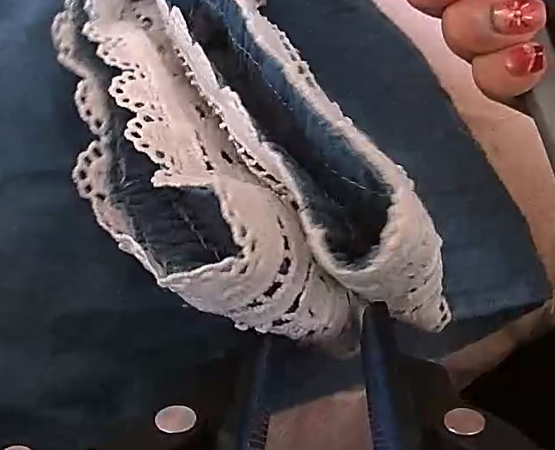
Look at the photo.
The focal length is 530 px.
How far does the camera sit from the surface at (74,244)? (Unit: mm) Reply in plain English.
The camera sees the surface at (74,244) at a depth of 132 millimetres.
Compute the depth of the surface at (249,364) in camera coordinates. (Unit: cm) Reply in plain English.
In camera coordinates, the surface at (249,364) has a depth of 9.7 centimetres.
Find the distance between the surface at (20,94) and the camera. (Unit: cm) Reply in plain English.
The surface at (20,94) sits 14.0 centimetres from the camera.
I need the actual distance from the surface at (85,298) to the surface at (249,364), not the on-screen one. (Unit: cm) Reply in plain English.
Between the surface at (85,298) and the surface at (249,364), the distance is 5.5 centimetres.
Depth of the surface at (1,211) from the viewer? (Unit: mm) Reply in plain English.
The range from the camera to the surface at (1,211) is 126 millimetres.
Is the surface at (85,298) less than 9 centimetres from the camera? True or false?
false
